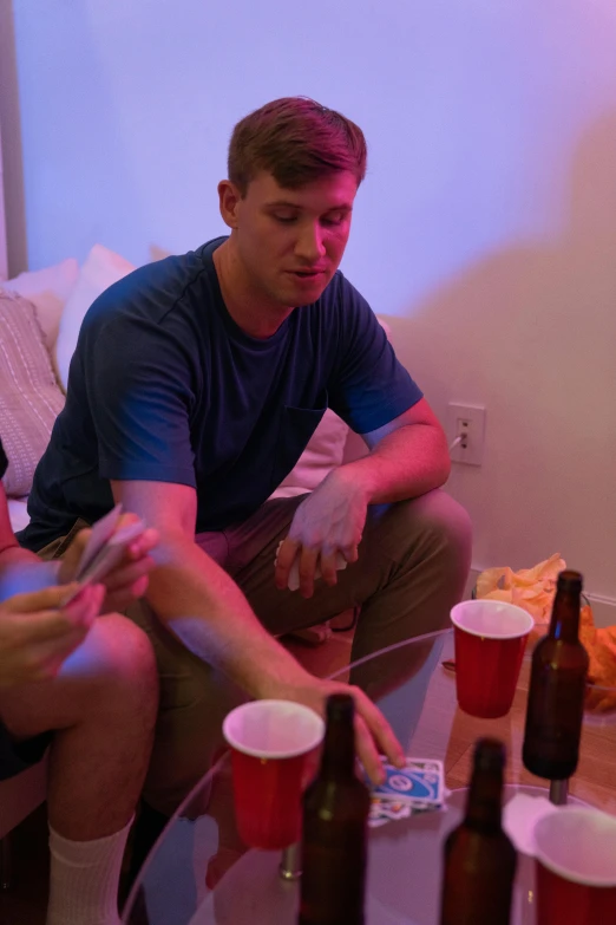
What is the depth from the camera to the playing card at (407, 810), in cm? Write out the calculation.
Edges: (371, 801), (443, 807)
Physical size parallel to the image plane ≈ 7.9 cm
Apparent size = sqrt((443 - 371)^2 + (807 - 801)^2) = 72 px
Focal length ≈ 900 px
Depth = focal length * physical size / apparent size = 900 * 7.9 / 72 = 98.8 cm
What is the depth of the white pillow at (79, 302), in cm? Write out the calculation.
Edges: (125, 259), (58, 377)
Physical size parallel to the image plane ≈ 35.5 cm
Apparent size = sqrt((125 - 58)^2 + (377 - 259)^2) = 136 px
Depth = focal length * physical size / apparent size = 900 * 35.5 / 136 = 234.9 cm
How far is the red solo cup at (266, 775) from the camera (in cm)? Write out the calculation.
Edges: (270, 700), (270, 851)
Physical size parallel to the image plane ≈ 13.3 cm
Apparent size = 851 - 700 = 151 px
Depth = focal length * physical size / apparent size = 900 * 13.3 / 151 = 79.3 cm
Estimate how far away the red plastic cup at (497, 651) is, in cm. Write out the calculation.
Edges: (490, 600), (490, 719)
Physical size parallel to the image plane ≈ 13.4 cm
Apparent size = 719 - 600 = 119 px
Depth = focal length * physical size / apparent size = 900 * 13.4 / 119 = 101.3 cm
